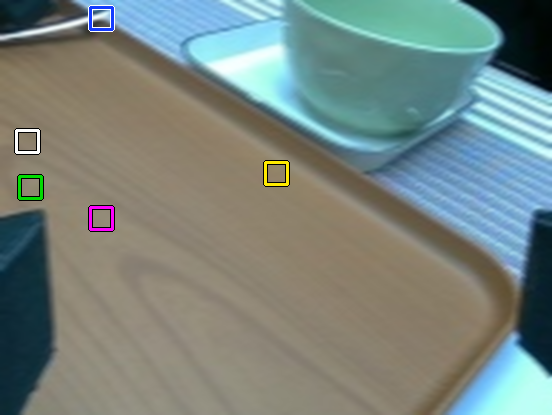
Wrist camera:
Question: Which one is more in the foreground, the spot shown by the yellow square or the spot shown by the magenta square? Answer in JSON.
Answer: {"estimate": "spot shown by the magenta square"}

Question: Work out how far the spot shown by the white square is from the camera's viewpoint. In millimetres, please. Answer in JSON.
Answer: {"estimate_mm": 281}

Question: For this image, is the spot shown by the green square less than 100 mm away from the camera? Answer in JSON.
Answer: {"estimate": false}

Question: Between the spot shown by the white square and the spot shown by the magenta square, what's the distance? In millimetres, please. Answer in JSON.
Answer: {"estimate_mm": 66}

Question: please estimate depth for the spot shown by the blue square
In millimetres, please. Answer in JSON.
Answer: {"estimate_mm": 386}

